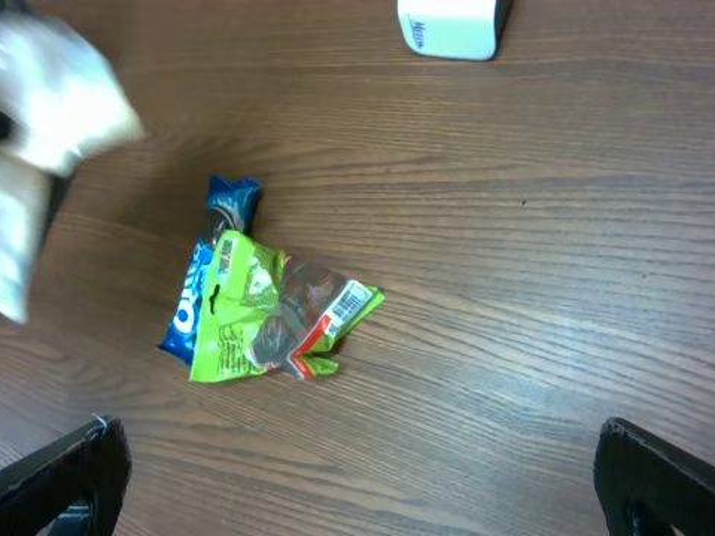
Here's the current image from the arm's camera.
Could you tell me how far apart pixel 429,413 and pixel 362,82 really are? A rough figure will do. approx. 33 centimetres
Please estimate how far pixel 431,288 lies from pixel 93,441. A rough figure will do. approx. 35 centimetres
Tell me the distance from the camera to pixel 93,441. A rough figure will do. approx. 8 centimetres
What is the distance between the camera and pixel 362,82? A rough figure will do. approx. 49 centimetres
I'm checking: pixel 563,289 further than 50 centimetres from the camera? no
